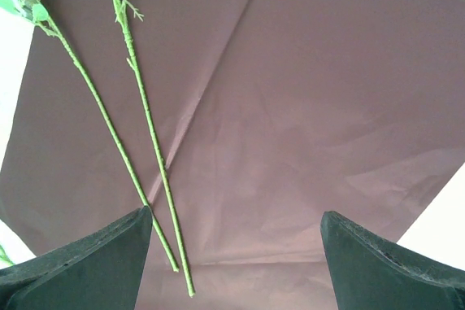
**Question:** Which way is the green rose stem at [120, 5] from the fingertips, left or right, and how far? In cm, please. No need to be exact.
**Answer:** left: 14 cm

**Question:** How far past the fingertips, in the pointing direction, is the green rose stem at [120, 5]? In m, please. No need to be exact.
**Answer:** 0.31 m

